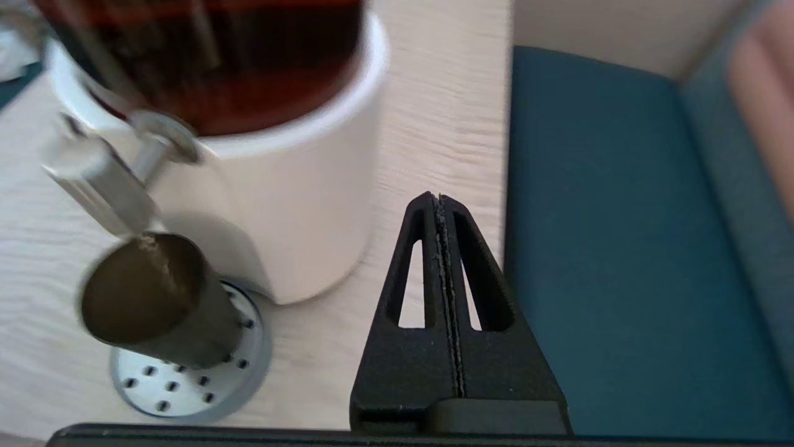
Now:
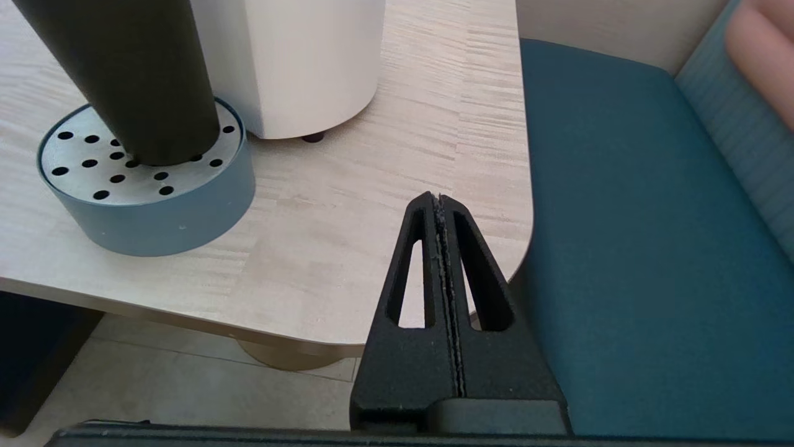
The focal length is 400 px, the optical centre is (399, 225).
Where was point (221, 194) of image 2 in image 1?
[248, 384]
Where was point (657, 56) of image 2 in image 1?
[662, 64]
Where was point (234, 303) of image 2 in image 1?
out of view
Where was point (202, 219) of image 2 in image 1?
[235, 403]
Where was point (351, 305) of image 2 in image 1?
out of view
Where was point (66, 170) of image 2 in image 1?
[131, 377]
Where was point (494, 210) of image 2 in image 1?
hidden
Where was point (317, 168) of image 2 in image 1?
[320, 323]
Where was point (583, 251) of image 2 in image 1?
[561, 299]
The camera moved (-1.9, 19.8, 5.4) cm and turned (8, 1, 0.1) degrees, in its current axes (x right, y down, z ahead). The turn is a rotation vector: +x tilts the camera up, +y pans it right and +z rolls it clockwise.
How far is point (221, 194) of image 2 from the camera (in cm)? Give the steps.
In image 1: (248, 384)
Lens distortion: small
Corrected for the turn = (248, 384) rotated by (-8, -1, -0.1) degrees = (229, 455)
Parallax in y = 455 - 194 = 261 px
Pixels from centre = 455 - 225 = 230 px
Depth = (focal length · move down - pixels from centre · move ahead) / parallax = (400 · 19.8 - 230 · 5.4) / 261 = (7920 - 1242) / 261 = 6678 / 261 = 25.6 cm
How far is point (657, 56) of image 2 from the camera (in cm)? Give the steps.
In image 1: (662, 64)
Lens distortion: small
Corrected for the turn = (662, 64) rotated by (-8, -1, -0.1) degrees = (641, 127)
Parallax in y = 127 - 56 = 71 px
Pixels from centre = 127 - 225 = -98 px
Depth = (focal length · move down - pixels from centre · move ahead) / parallax = (400 · 19.8 - (-98) · 5.4) / 71 = (7920 - (-529.2)) / 71 = 8449.2 / 71 = 119.0 cm
